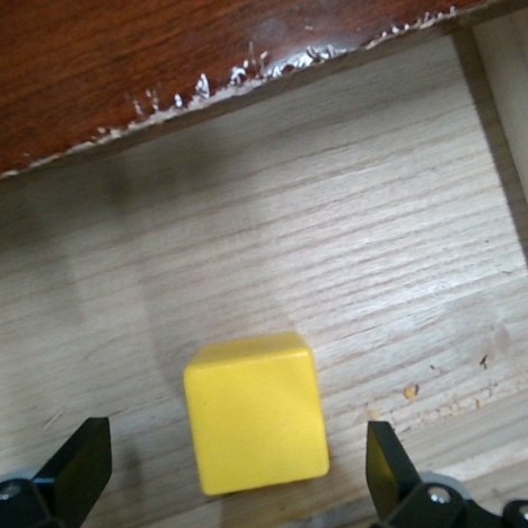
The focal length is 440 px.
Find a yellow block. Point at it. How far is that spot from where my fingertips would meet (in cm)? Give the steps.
Where the fingertips would meet: pixel (242, 431), depth ≈ 16.4 cm
Yellow block: pixel (252, 388), depth ≈ 16.2 cm
Ahead = object depth − fingertip depth = 16.2 − 16.4 = -0.2 cm
Right of the fingertips ≈ 0.4 cm
Down from the fingertips ≈ -1.7 cm
Total distance = √(ahead² + right² + down²) = √((-0.2)² + 0.4² + (-1.7)²) = 1.8 cm
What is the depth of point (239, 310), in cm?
21.1
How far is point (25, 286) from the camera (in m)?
0.207
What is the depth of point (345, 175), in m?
0.211
